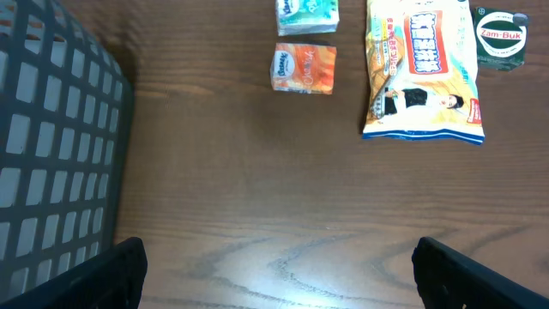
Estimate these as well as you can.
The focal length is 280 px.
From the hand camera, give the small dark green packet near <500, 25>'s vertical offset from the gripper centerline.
Offset is 6.6 cm up.
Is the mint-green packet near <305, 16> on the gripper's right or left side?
Pretty sure it's right.
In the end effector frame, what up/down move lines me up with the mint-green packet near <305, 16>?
Around 7.4 cm up, I think.
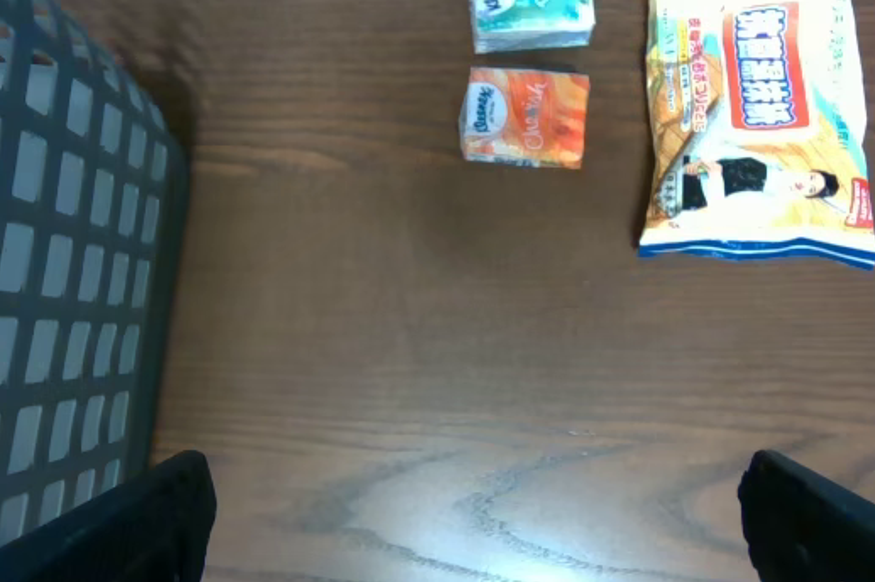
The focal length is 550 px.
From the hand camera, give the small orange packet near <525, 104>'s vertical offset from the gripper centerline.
Offset is 2.7 cm up.
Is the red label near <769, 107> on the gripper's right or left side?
Pretty sure it's right.
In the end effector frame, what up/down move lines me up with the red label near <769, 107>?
Around 2.8 cm up, I think.
